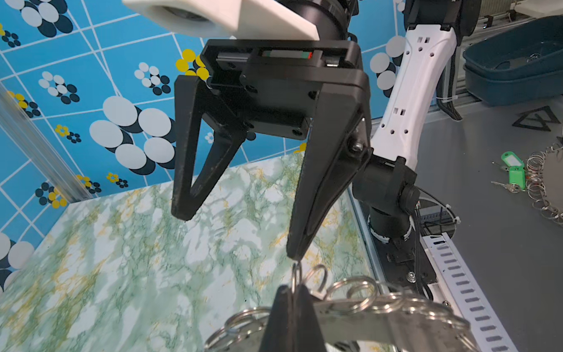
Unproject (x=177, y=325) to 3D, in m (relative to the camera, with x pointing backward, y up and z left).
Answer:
(-0.472, -0.212, 0.160)

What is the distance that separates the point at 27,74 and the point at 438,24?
0.82m

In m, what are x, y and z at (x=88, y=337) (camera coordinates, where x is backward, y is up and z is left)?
(-0.492, -0.236, 0.305)

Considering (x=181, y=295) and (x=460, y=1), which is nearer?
(x=460, y=1)

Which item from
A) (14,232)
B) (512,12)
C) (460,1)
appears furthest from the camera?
(512,12)

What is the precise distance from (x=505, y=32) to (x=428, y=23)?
1.691 ft

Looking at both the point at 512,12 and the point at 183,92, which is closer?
the point at 183,92

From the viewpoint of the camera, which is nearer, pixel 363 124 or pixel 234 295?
pixel 363 124

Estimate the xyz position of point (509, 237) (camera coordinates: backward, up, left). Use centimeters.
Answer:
(-43.6, -8.7, -35.1)

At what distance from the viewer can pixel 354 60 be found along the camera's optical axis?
137 millimetres

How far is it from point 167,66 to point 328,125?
59.9 cm

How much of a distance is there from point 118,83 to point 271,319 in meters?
0.71

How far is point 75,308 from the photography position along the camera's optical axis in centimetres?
53.7

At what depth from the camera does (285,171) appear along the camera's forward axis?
26.21 inches

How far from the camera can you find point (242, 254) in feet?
1.75

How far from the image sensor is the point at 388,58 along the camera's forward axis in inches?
24.56

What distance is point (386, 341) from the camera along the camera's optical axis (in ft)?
0.37

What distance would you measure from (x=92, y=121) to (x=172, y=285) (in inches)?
17.55

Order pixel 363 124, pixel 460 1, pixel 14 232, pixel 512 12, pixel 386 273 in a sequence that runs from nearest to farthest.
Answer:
1. pixel 363 124
2. pixel 460 1
3. pixel 386 273
4. pixel 14 232
5. pixel 512 12

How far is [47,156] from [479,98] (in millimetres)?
1100

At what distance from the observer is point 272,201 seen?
23.99 inches

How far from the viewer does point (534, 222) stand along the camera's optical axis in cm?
43.9

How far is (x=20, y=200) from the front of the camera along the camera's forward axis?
0.68 m
